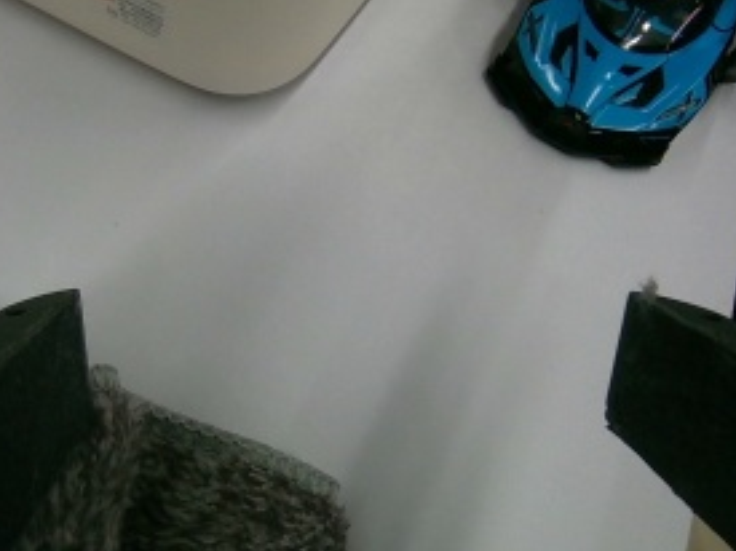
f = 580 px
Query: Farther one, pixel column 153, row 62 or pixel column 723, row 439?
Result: Pixel column 153, row 62
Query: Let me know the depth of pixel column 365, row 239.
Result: About 7.2 inches
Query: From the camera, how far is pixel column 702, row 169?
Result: About 8.6 inches
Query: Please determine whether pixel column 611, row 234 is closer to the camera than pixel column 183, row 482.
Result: No
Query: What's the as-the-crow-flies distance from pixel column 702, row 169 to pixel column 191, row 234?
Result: About 7.0 inches
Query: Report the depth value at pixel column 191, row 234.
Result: About 6.8 inches
